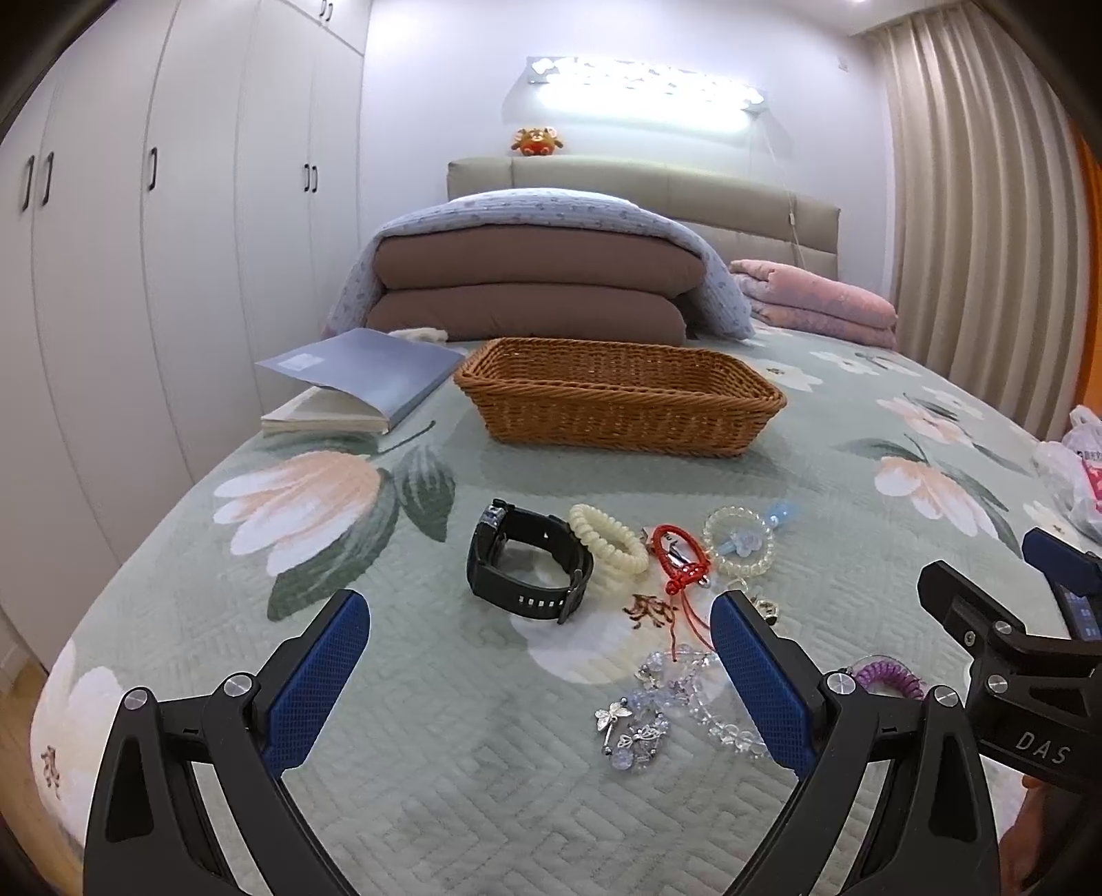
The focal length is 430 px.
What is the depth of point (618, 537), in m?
0.252
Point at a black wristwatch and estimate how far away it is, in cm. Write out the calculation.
Position in the image: (503, 521)
Opposite edges: (470, 545), (587, 582)
Span in the image = √((587 − 470)² + (582 − 545)²) = 123 px
True span ≈ 6.0 cm
Depth = focal length × true span / span in the image = 430 × 6.0 / 123 = 21.0 cm
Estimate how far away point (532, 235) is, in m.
0.679
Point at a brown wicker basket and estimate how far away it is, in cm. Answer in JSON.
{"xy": [621, 396], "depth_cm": 31.1}
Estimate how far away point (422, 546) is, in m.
0.253
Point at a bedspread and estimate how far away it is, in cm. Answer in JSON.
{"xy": [456, 770], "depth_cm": 13.4}
